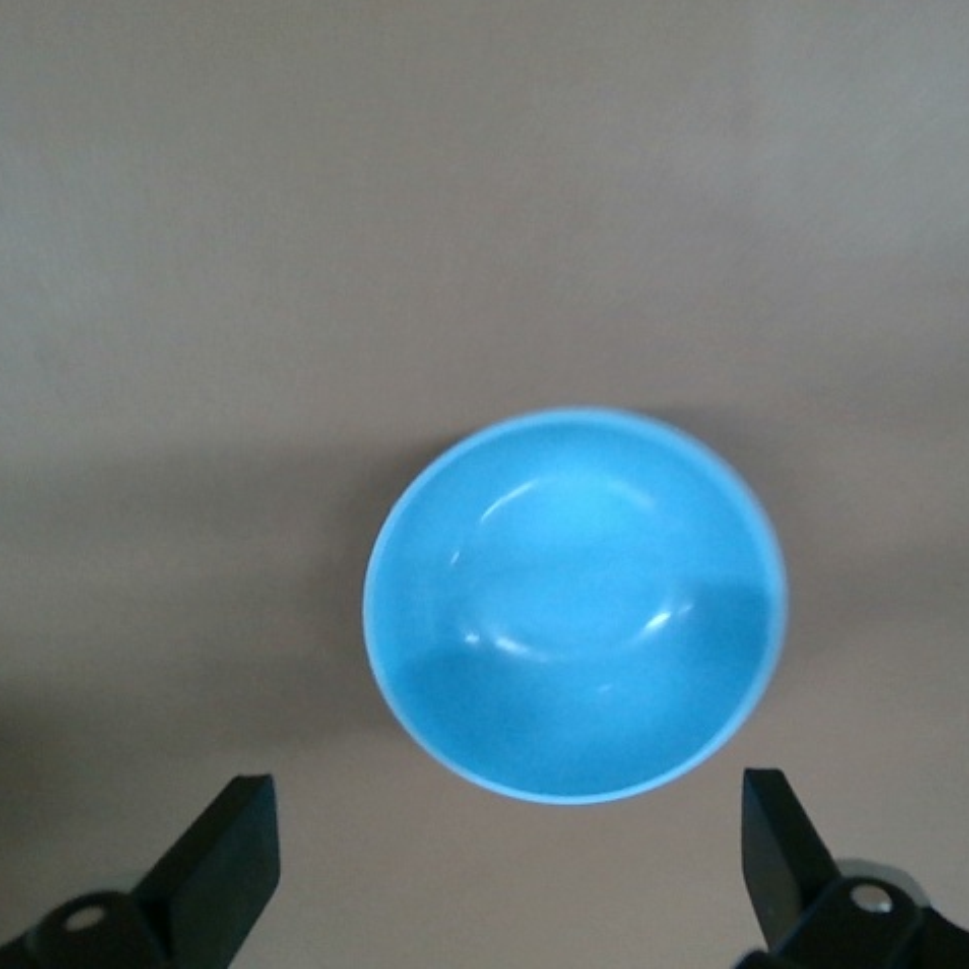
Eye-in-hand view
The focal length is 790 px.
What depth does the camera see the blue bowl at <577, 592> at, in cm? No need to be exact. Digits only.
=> 29
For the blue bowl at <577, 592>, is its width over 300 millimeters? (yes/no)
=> no
